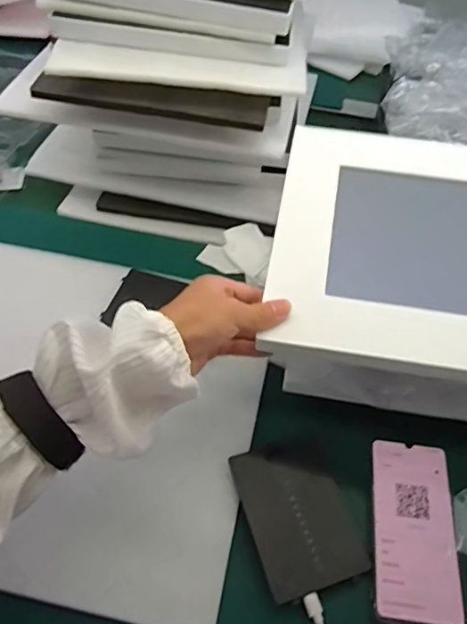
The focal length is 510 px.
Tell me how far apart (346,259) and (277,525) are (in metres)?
0.303

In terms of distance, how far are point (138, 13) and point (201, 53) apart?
7.5 cm

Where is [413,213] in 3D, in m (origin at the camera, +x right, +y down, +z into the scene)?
(0.192, -0.105, 0.534)

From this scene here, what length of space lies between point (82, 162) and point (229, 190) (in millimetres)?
191

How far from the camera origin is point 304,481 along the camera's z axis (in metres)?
0.437

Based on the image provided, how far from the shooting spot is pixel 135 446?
0.339 m

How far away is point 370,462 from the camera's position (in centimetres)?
45.0

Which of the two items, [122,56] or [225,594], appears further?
[122,56]

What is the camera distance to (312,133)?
50.6 centimetres

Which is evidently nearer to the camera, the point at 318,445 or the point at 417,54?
the point at 318,445

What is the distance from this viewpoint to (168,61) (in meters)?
0.535

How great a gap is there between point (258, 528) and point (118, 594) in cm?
11.5

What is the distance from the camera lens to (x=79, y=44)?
538 millimetres

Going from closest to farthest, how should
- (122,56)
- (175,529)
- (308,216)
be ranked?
(175,529) → (308,216) → (122,56)

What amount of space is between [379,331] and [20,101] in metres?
0.459

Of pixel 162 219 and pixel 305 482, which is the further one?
pixel 162 219

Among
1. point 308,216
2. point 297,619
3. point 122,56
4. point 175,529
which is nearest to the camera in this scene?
point 297,619

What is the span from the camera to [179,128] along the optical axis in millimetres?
602

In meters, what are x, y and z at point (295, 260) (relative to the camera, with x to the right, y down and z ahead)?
(0.053, -0.044, 0.432)

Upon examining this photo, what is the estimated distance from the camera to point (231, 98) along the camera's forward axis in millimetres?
534

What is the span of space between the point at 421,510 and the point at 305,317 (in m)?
0.193

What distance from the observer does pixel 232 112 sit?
0.532 metres

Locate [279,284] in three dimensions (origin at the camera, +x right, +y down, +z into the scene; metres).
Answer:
(0.038, -0.023, 0.420)
